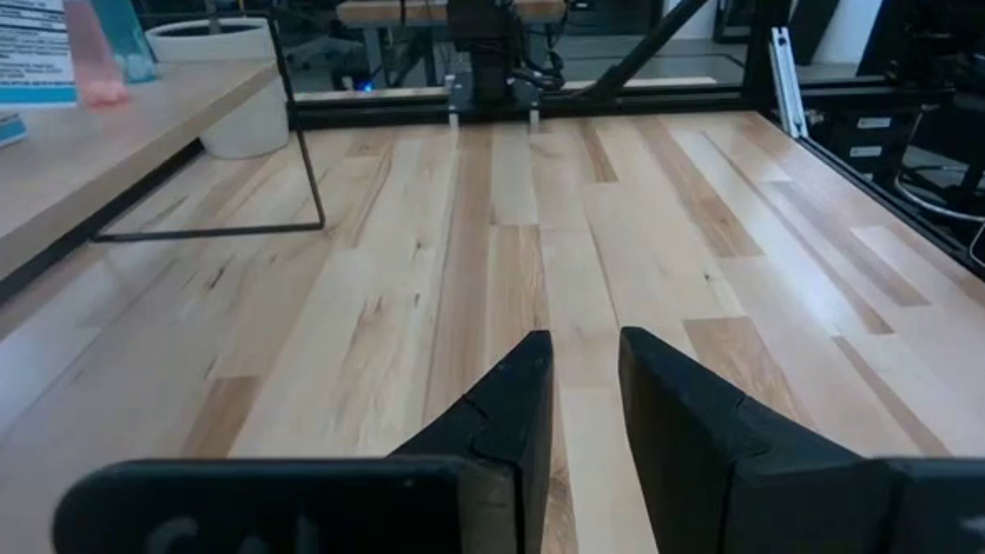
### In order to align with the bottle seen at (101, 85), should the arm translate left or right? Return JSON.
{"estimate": "left"}

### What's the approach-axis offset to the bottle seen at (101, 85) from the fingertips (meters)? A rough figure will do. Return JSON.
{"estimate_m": 0.24}

